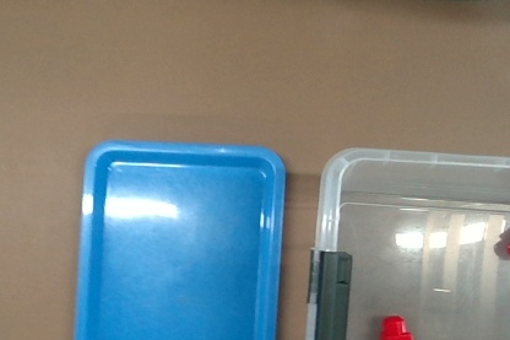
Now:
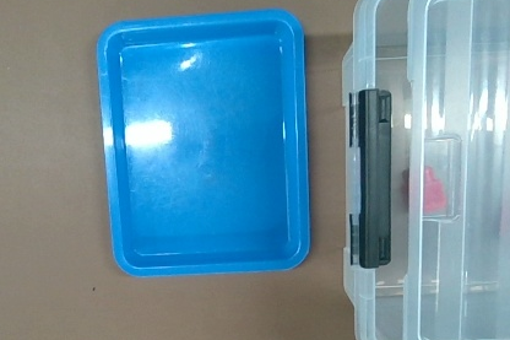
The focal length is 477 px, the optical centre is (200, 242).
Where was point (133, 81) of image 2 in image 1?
[118, 195]
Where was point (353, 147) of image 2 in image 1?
[310, 304]
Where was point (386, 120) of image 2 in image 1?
[345, 282]
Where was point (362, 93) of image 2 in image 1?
[322, 254]
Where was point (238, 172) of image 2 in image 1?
[209, 296]
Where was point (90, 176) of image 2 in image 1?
[64, 279]
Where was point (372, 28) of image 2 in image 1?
[337, 192]
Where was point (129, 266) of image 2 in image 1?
out of view
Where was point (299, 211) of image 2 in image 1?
out of view
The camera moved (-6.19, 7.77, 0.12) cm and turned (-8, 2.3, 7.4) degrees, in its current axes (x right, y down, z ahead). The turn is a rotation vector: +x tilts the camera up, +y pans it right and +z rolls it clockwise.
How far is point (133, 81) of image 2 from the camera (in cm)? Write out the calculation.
Same point in image 1: (118, 195)
Lens distortion: small
Without the rotation = (118, 195) rotated by (8, -2.3, -7.4) degrees = (86, 139)
Shift in y = 139 - 81 = 58 px
Pixels from centre = 139 - 242 = -103 px
Depth = (focal length · move down - pixels from centre · move ahead) / shift = (477 · 7.77 - (-103) · 0.12) / 58 = (3706.29 - (-12.36)) / 58 = 3718.65 / 58 = 64.1 cm
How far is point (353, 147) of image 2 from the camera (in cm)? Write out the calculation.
Same point in image 1: (310, 304)
Lens distortion: small
Without the rotation = (310, 304) rotated by (8, -2.3, -7.4) degrees = (292, 224)
Shift in y = 224 - 147 = 77 px
Pixels from centre = 224 - 242 = -18 px
Depth = (focal length · move down - pixels from centre · move ahead) / shift = (477 · 7.77 - (-18) · 0.12) / 77 = (3706.29 - (-2.16)) / 77 = 3708.45 / 77 = 48.2 cm
